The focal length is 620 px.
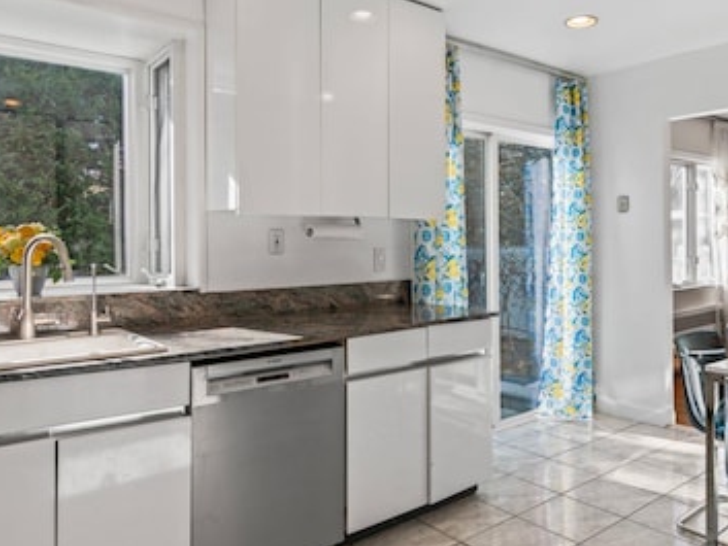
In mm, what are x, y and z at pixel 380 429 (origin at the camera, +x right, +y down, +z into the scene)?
(81, 639, 2601)

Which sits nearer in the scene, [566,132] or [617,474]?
[617,474]

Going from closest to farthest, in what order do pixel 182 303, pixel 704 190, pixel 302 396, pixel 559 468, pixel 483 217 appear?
pixel 302 396 → pixel 182 303 → pixel 559 468 → pixel 483 217 → pixel 704 190

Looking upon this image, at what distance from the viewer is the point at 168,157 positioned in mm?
2900

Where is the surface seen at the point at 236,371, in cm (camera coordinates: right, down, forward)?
(-42, 33, 220)

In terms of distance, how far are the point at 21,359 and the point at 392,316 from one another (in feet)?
4.77

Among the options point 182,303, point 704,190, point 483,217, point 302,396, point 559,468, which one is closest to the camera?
point 302,396

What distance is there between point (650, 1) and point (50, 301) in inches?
119

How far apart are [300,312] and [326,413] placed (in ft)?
2.52

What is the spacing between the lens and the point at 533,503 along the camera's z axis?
9.63ft

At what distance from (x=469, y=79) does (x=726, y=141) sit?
132 inches

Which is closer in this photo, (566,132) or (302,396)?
(302,396)

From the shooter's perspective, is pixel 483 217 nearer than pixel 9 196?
No

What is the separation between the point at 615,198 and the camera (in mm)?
4156

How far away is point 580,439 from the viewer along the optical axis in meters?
3.79

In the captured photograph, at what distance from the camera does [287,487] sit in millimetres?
2340

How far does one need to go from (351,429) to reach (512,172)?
233 cm

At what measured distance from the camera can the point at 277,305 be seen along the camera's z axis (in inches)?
119

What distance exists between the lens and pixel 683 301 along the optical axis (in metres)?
5.45

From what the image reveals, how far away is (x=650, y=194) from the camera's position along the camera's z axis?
3944 mm

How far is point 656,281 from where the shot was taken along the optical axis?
13.0ft

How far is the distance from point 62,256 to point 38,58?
1.02 meters

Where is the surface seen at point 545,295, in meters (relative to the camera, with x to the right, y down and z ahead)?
(1.32, 0.16, 4.36)
